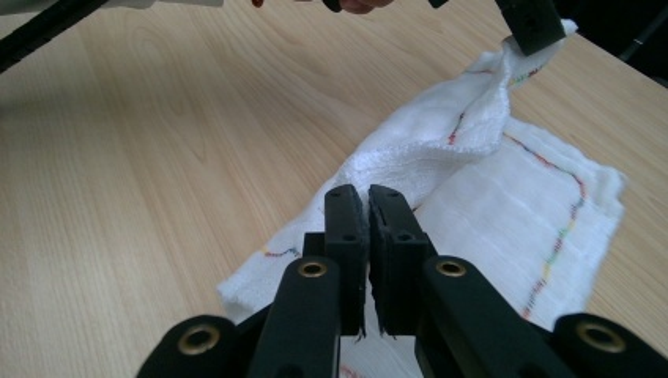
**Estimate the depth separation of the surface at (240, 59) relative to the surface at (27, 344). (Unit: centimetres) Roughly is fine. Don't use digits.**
fourteen centimetres

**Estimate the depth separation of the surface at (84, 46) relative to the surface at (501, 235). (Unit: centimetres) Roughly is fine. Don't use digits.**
five centimetres

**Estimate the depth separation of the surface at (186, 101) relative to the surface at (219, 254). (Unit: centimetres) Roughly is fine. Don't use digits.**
seven centimetres

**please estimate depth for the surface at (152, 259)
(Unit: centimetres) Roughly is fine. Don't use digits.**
nineteen centimetres

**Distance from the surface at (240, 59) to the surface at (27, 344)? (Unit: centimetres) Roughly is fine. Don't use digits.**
twenty-four centimetres

